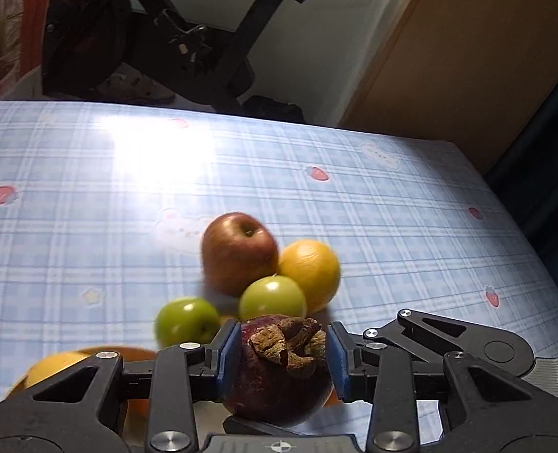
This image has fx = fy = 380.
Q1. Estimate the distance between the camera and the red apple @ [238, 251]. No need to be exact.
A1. 28 cm

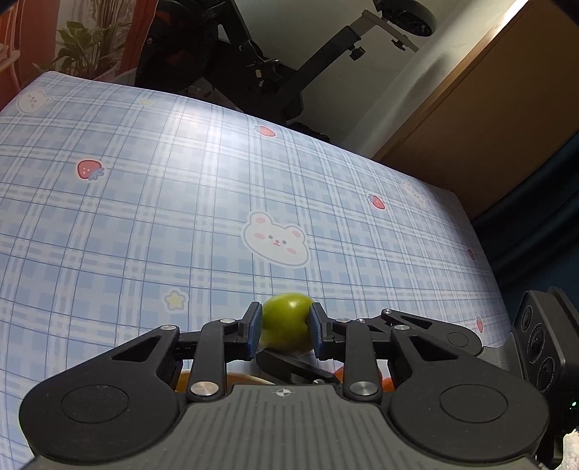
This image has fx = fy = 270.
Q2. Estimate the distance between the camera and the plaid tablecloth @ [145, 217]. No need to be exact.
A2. 20 cm

